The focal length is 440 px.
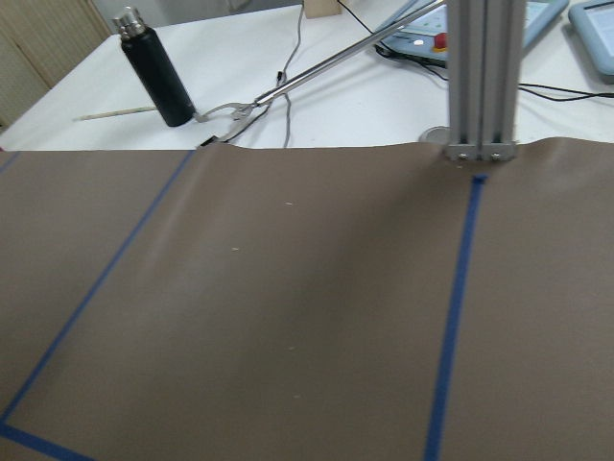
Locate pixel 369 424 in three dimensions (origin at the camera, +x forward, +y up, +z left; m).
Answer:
(0.335, -0.148, -0.047)

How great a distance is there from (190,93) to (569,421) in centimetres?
94.2

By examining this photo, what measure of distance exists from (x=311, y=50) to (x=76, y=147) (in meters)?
0.57

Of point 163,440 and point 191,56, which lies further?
point 191,56

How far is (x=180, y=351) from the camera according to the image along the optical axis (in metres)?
0.42

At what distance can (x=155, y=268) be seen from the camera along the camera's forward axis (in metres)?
0.51

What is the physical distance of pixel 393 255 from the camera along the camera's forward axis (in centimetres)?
42.7

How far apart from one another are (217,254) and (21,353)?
23.7 cm

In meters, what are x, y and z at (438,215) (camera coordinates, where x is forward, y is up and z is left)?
(0.443, 0.013, -0.132)

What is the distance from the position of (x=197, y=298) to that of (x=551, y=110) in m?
0.56

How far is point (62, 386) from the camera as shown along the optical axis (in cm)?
43.8

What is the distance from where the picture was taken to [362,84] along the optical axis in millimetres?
823

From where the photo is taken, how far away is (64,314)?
0.50 metres

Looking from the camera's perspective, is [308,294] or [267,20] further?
[267,20]

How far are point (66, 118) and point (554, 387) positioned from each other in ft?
3.91

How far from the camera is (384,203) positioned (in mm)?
474

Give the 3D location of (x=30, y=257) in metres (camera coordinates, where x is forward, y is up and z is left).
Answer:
(0.591, -0.039, 0.371)

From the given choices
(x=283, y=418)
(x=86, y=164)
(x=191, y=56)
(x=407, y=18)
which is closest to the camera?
(x=283, y=418)

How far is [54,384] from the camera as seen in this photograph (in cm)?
44.2

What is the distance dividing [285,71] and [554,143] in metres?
0.63

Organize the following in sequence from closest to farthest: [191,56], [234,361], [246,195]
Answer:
[234,361], [246,195], [191,56]

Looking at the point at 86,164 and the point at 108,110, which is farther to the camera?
the point at 108,110

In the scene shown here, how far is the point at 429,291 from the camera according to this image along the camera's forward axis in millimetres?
392
